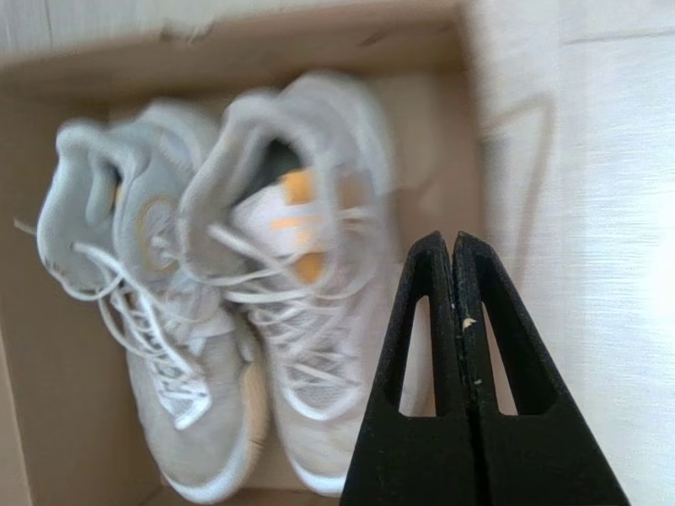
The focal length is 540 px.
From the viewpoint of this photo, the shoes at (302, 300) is 32.8 cm away.
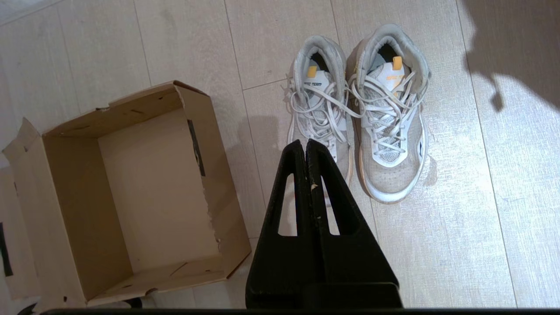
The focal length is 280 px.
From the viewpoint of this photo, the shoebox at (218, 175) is 51.8 cm away.
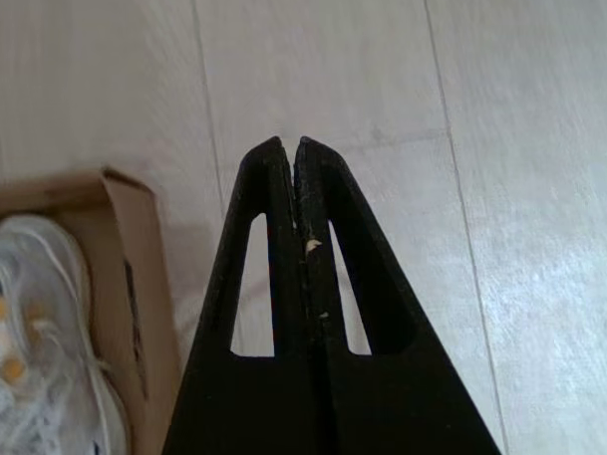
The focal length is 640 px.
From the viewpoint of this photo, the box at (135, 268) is 46.6 cm away.
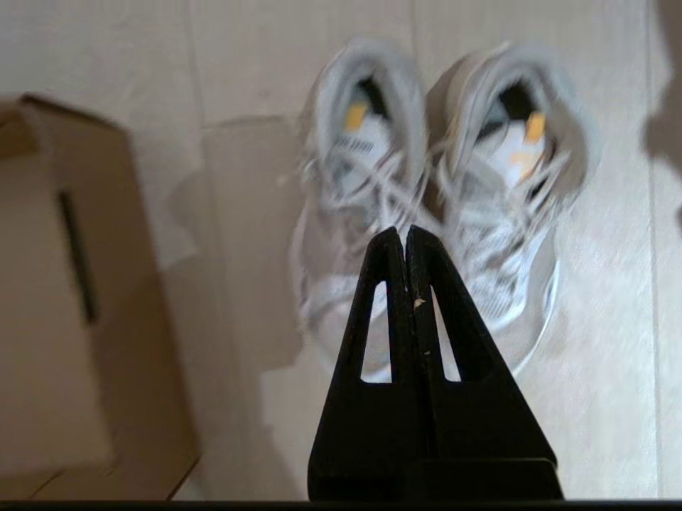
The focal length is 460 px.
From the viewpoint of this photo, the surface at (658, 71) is 37.6 cm away.
